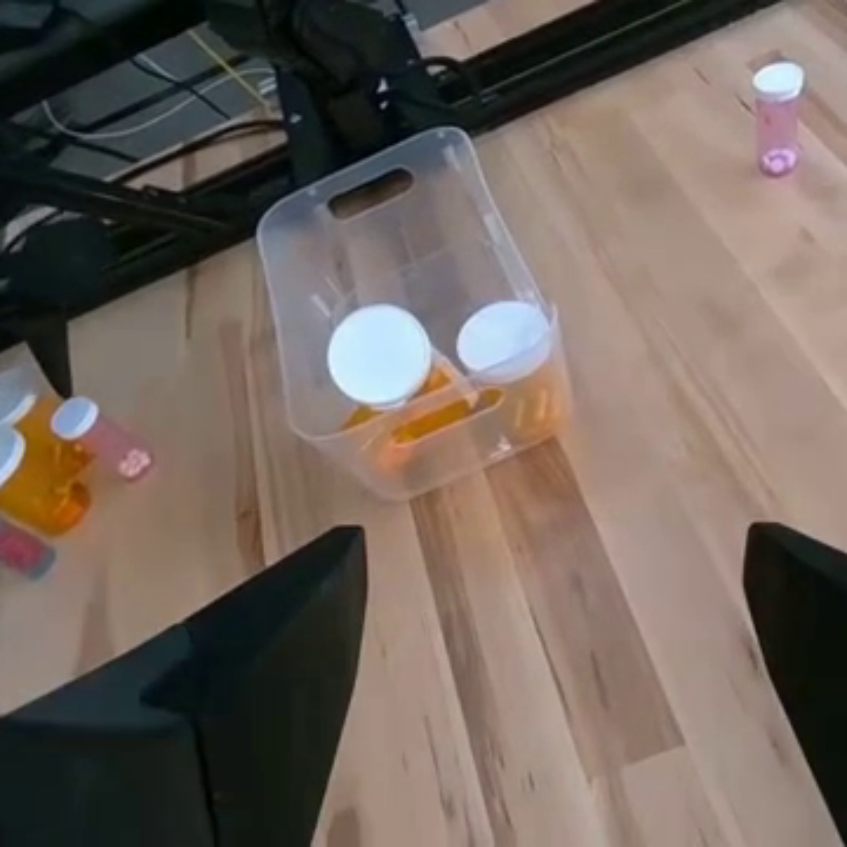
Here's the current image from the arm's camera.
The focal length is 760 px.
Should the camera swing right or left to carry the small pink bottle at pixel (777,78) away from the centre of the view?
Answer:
left
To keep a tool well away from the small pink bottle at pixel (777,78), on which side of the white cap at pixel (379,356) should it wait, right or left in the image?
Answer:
left
